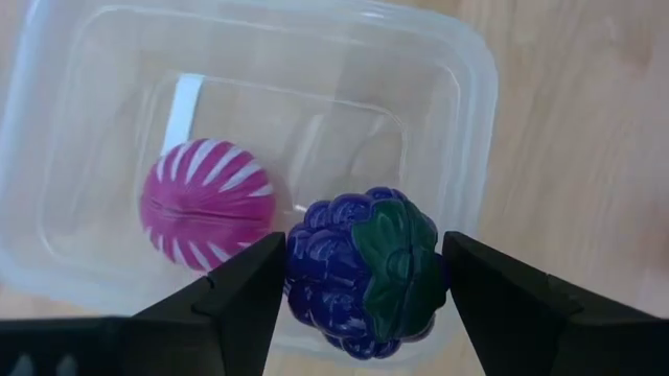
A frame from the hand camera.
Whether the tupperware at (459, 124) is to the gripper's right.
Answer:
yes
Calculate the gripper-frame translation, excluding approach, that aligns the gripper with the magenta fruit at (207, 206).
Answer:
left: 64 mm, up: 1 mm
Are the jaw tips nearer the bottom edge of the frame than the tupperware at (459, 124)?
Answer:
yes
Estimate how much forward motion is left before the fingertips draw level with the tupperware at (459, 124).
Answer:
71 mm
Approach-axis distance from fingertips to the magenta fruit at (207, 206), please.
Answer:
33 mm
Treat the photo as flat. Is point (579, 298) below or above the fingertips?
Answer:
below
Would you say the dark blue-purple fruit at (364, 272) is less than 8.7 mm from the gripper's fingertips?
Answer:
no
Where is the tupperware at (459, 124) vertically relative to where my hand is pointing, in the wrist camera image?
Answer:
up: 29 mm
